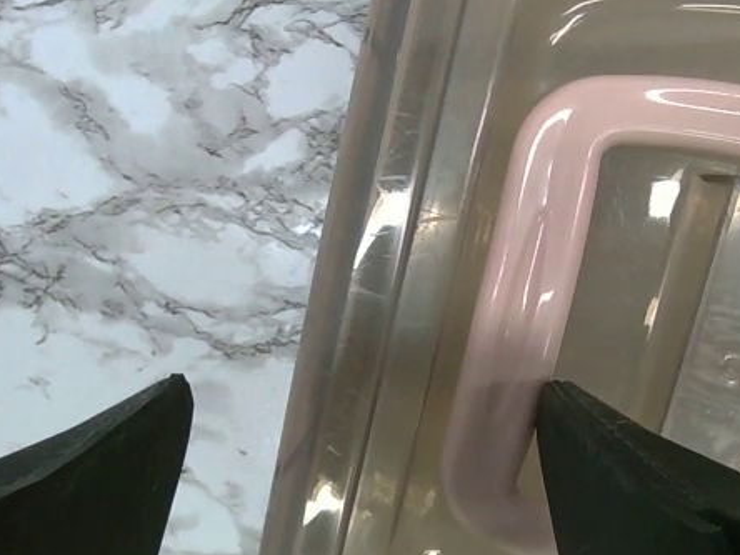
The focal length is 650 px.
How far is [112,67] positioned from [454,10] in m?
0.299

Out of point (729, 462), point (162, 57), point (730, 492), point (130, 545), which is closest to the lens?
point (730, 492)

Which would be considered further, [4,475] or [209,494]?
[209,494]

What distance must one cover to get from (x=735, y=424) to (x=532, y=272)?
0.056m

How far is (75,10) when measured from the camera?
0.387 metres

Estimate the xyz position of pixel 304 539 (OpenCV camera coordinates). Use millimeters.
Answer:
(-16, 66, 161)

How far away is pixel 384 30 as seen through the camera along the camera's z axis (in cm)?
15.1

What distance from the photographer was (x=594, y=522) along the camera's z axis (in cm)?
10.4

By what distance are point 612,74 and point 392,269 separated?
64mm

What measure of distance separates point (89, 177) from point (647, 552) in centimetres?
38.3

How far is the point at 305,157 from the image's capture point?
1.212ft

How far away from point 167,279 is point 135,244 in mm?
28

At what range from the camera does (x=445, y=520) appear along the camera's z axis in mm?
153

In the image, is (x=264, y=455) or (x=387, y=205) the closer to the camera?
(x=387, y=205)

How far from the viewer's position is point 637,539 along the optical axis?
3.41 inches

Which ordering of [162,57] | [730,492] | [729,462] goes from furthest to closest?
[162,57] → [729,462] → [730,492]

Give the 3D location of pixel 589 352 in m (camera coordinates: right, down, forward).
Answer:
(0.050, 0.017, 0.145)

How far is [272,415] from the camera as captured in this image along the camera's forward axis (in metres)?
0.386

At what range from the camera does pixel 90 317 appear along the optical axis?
40.1 centimetres

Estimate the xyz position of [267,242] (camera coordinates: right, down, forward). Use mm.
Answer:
(-58, -20, 377)

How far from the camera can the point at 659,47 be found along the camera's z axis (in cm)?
13.7

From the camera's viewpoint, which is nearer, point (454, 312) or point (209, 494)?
point (454, 312)

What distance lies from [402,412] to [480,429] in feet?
0.062
